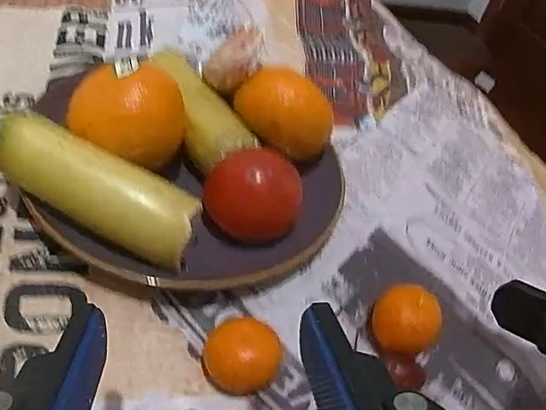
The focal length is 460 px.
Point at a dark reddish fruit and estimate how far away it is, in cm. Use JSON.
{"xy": [252, 198], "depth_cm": 22.2}
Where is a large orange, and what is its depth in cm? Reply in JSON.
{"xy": [131, 117], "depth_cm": 22.4}
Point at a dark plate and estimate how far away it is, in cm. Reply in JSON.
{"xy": [214, 263], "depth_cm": 22.3}
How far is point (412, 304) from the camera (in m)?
0.209
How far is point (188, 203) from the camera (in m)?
0.205
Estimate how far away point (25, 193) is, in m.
0.221
